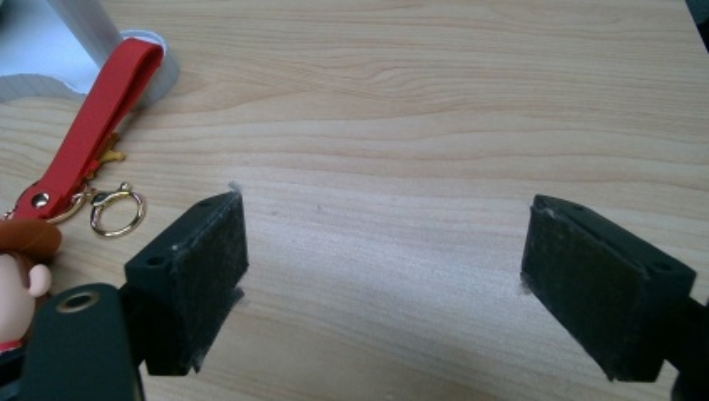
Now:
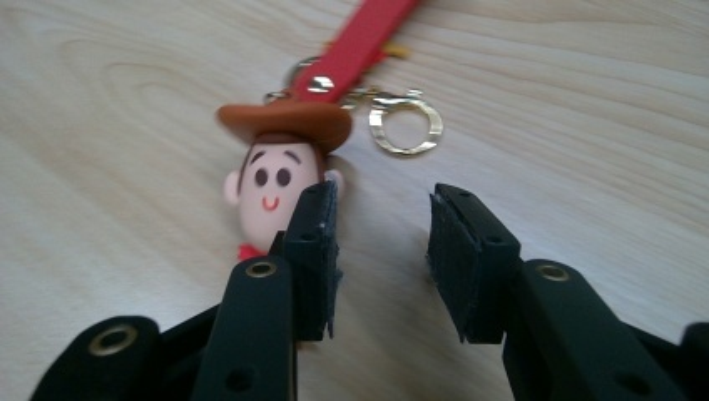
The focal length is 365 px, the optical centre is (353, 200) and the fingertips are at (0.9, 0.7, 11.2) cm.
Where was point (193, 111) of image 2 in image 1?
out of view
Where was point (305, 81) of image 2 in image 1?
[26, 199]
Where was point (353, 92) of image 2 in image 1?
[76, 197]
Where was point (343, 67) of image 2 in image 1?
[60, 181]
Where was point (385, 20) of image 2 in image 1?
[95, 133]
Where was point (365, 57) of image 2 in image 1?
[80, 168]
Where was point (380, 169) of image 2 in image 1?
[98, 252]
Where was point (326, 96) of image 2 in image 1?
[46, 207]
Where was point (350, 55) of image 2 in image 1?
[66, 170]
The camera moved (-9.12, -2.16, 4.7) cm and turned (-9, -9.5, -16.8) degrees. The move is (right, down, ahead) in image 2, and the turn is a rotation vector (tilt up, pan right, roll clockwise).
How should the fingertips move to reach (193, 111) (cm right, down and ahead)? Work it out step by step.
Match in image 1: out of view, so can't triangulate
Depth by eye ~ 14.1 cm
Right of the camera = (x - centre x) * depth / focal length = (193 - 353) * 14.1 / 365 = -6.2 cm
Down from the camera = (y - centre y) * depth / focal length = (111 - 200) * 14.1 / 365 = -3.4 cm
Offset = (right, down, depth) - fingertips = (-6.2, -3.4, 14.1) - (0.9, 0.7, 11.2) = (-7.1, -4.1, 2.9) cm
Between the fingers? no
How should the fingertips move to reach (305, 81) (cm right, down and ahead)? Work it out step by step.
Match in image 1: (26, 199)
Lens distortion: small
Corrected for the turn = (26, 199) rotated by (9, 9.5, 16.8) degrees = (134, 67)
Shift in x = 134 - 305 = -171 px
Pixels from centre = 134 - 353 = -219 px
Depth = (focal length * move right - pixels from centre * move ahead) / shift = (365 * (-9.12) - (-219) * 4.7) / (-171) = (-3328.8 - (-1029.3)) / (-171) = -2299.5 / (-171) = 13.4 cm
Right of the camera = (x - centre x) * depth / focal length = (305 - 353) * 13.4 / 365 = -1.8 cm
Down from the camera = (y - centre y) * depth / focal length = (81 - 200) * 13.4 / 365 = -4.4 cm
Offset = (right, down, depth) - fingertips = (-1.8, -4.4, 13.4) - (0.9, 0.7, 11.2) = (-2.7, -5.1, 2.2) cm
Between the fingers? no
